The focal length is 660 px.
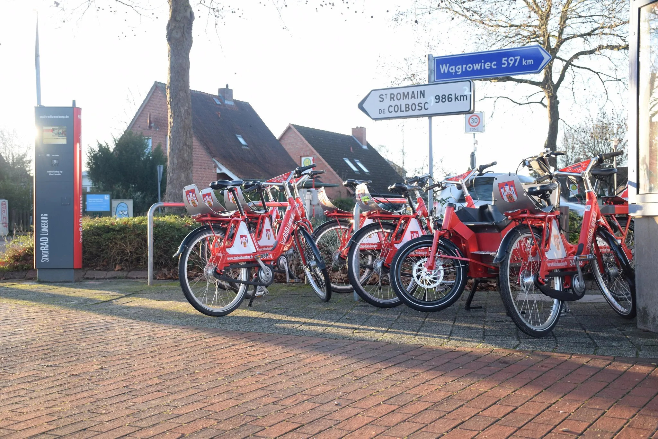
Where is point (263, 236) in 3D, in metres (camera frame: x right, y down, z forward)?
(-0.66, 0.17, 6.64)

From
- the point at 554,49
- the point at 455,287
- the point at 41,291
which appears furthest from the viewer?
the point at 554,49

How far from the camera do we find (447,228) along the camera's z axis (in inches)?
226

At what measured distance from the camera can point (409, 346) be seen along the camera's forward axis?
16.2 feet

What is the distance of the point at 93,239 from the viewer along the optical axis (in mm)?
9969

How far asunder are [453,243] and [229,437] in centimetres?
322

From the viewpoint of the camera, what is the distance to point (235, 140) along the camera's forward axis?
38594 mm

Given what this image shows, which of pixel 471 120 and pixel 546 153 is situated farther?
pixel 471 120

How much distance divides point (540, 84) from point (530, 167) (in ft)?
46.8

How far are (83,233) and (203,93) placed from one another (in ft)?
106

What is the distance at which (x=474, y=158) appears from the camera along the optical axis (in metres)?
13.1

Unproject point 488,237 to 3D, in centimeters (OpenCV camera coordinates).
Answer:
(141, 16, 578)

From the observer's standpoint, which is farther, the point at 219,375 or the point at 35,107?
the point at 35,107

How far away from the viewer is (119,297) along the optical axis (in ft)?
25.3

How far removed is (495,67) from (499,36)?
34.7 ft

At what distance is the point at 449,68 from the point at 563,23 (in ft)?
33.7

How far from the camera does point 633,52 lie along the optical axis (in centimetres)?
548

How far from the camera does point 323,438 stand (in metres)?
3.04

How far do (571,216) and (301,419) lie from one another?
636 cm

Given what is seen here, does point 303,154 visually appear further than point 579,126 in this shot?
Yes

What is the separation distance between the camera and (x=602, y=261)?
5.80 m

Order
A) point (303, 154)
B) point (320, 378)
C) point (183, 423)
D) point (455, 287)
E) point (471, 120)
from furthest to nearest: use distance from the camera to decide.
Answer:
point (303, 154) → point (471, 120) → point (455, 287) → point (320, 378) → point (183, 423)

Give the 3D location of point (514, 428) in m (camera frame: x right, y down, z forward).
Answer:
(0.88, 0.99, 3.11)
